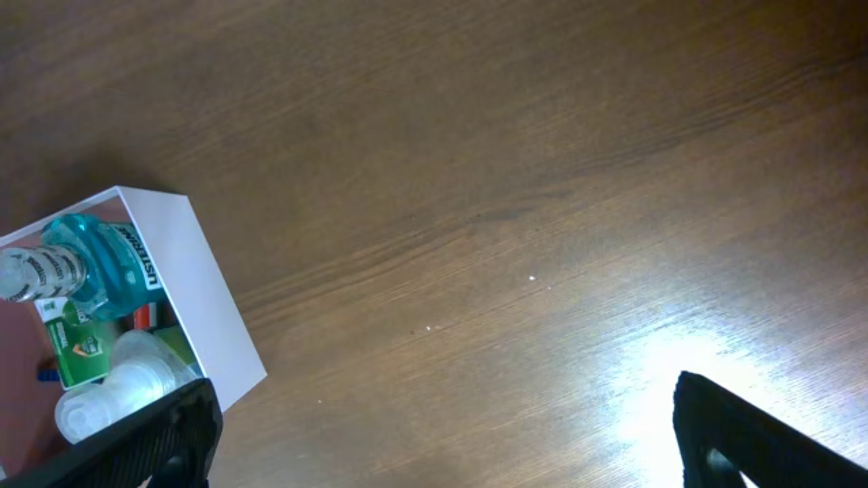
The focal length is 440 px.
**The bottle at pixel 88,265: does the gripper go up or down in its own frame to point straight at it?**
Down.

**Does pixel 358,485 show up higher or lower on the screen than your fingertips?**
Lower.

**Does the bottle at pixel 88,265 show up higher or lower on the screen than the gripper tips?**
Higher.

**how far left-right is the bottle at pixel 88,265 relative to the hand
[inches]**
Left 8.8 inches.

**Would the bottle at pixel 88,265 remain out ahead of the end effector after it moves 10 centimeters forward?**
Yes.

